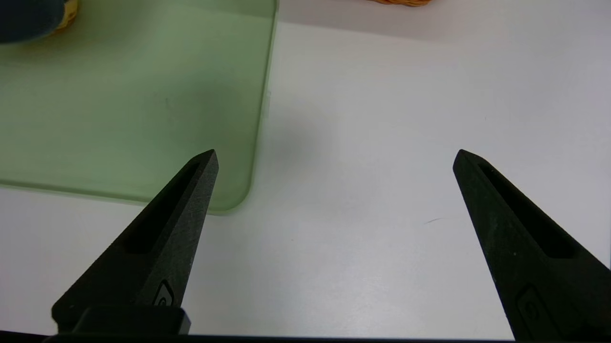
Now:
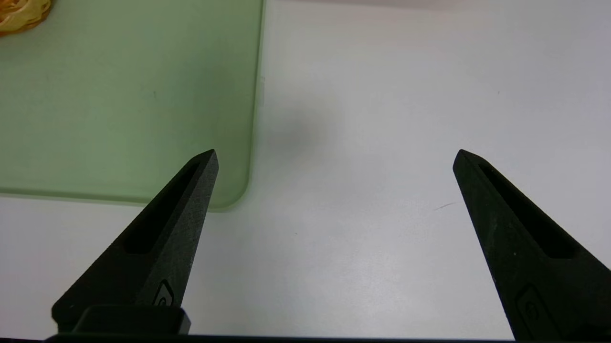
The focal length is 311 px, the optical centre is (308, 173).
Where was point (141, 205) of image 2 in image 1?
[143, 204]
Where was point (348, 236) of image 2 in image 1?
[341, 244]
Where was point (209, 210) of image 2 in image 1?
[209, 212]
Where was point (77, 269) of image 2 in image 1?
[77, 264]
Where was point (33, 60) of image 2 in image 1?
[54, 64]
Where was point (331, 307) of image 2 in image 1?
[323, 313]
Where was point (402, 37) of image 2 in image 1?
[399, 61]
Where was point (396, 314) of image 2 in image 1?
[385, 323]
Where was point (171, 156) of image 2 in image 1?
[177, 160]
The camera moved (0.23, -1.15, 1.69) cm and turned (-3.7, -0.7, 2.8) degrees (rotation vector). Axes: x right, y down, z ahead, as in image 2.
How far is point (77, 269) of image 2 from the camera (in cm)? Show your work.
In image 1: (77, 264)
Lens distortion: small
With the camera's turn undone = (77, 264) rotated by (3.7, 0.7, -2.8) degrees = (91, 253)
Shift in y = 253 - 269 = -16 px
Pixels from centre = 253 - 173 = 80 px
Depth = (focal length * move down - pixels from centre * move ahead) / shift = (311 * (-1.15) - 80 * 1.69) / (-16) = (-357.65 - 135.2) / (-16) = -492.85 / (-16) = 30.8 cm
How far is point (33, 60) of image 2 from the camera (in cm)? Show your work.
In image 1: (54, 64)
Lens distortion: small
With the camera's turn undone = (54, 64) rotated by (3.7, 0.7, -2.8) degrees = (49, 55)
Shift in x = 49 - 33 = 16 px
Pixels from centre = 49 - 308 = -259 px
Depth = (focal length * move right - pixels from centre * move ahead) / shift = (311 * 0.23 - (-259) * 1.69) / 16 = (71.53 - (-437.71)) / 16 = 509.24 / 16 = 31.8 cm
